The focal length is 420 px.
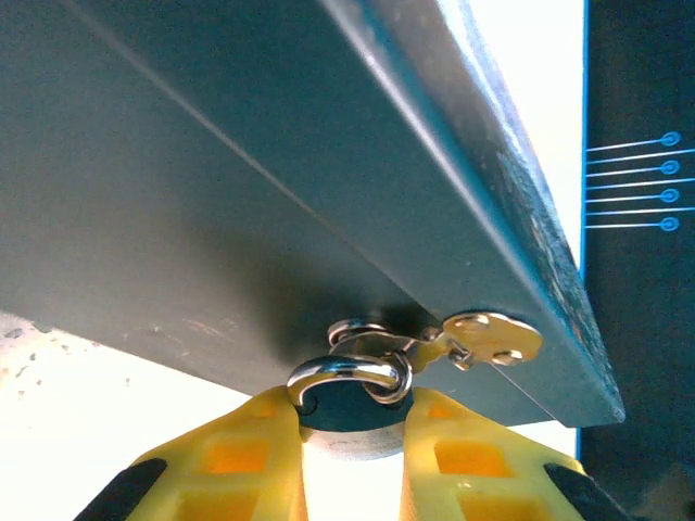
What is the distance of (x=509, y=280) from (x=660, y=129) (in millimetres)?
642

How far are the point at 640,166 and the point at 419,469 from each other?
0.650m

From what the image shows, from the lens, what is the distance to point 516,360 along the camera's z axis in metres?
0.087

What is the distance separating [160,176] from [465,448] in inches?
2.45

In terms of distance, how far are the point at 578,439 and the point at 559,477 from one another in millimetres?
625

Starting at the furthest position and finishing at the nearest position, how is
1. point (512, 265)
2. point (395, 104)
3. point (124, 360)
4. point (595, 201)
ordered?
point (595, 201) → point (124, 360) → point (512, 265) → point (395, 104)

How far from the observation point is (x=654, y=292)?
1.793ft

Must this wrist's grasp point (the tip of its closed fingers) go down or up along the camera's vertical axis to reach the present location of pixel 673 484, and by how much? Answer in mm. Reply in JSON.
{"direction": "down", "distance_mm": 53}

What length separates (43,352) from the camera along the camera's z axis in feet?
0.365

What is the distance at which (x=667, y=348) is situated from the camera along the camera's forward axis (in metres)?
0.535

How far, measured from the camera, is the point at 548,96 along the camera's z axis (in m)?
0.443

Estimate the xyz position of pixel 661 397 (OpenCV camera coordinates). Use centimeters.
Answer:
(40.4, 17.7, 53.6)

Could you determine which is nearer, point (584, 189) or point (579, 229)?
point (579, 229)

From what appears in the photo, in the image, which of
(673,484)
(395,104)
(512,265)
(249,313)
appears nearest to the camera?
(395,104)

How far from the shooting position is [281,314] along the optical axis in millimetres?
89

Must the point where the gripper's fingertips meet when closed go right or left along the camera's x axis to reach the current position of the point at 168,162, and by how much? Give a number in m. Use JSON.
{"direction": "left", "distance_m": 0.026}

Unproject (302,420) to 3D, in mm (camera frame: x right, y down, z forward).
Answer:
(-8, 29, 77)

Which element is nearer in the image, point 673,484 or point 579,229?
point 673,484

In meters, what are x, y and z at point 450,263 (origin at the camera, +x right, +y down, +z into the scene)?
(0.016, 0.001, 0.065)

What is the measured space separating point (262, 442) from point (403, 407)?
27mm

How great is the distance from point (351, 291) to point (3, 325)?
3.58 inches

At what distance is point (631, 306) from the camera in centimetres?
56.3

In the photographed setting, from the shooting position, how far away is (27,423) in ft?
0.357

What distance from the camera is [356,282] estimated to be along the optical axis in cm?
7.8

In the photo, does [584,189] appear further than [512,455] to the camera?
Yes

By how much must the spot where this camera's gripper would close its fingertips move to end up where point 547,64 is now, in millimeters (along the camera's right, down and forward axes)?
(209, -239, 346)

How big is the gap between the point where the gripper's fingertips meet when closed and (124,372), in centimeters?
7.6
